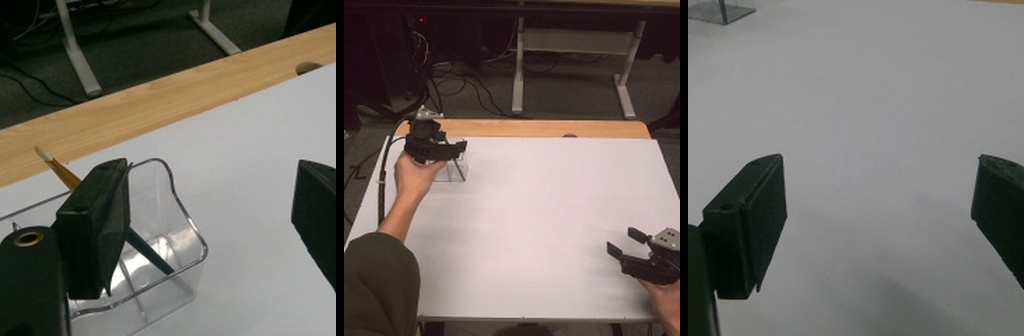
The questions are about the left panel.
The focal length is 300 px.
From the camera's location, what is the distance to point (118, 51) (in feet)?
5.259

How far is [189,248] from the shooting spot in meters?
0.189

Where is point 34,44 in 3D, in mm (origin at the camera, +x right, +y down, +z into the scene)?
(-715, -665, 1657)

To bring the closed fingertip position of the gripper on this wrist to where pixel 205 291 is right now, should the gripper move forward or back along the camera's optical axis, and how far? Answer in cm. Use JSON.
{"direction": "forward", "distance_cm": 11.6}

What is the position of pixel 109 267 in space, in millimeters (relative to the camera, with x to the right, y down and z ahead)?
(-15, 27, 82)

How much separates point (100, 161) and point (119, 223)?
0.221 meters

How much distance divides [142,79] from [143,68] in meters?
0.090

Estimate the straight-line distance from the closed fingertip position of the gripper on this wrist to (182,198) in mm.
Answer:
166

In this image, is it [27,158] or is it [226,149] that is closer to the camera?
[226,149]

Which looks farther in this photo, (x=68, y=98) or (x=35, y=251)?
(x=68, y=98)

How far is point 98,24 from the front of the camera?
1.762 metres

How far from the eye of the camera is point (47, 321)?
49 millimetres

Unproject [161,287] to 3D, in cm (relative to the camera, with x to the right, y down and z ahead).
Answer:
(-0.3, 6.2, 15.7)

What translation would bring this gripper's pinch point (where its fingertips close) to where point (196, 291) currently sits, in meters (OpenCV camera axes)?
(0.006, 0.084, 0.110)

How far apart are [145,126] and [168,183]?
0.194 m

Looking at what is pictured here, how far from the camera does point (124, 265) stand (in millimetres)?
240

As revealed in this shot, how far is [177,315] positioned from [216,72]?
318 mm

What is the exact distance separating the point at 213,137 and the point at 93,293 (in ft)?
0.861

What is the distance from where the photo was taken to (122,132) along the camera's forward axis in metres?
0.355

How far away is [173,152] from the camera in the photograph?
31.1 centimetres

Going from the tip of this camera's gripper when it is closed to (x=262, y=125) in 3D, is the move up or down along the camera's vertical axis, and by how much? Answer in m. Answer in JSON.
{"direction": "up", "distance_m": 0.055}

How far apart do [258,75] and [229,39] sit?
4.361 feet

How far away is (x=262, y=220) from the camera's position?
0.264 meters

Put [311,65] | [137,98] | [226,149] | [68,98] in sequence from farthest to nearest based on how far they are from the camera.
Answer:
[68,98] → [311,65] → [137,98] → [226,149]

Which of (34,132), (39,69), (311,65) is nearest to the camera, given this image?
(34,132)

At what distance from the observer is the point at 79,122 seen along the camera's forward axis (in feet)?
1.202

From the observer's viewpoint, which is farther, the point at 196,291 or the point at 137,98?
the point at 137,98
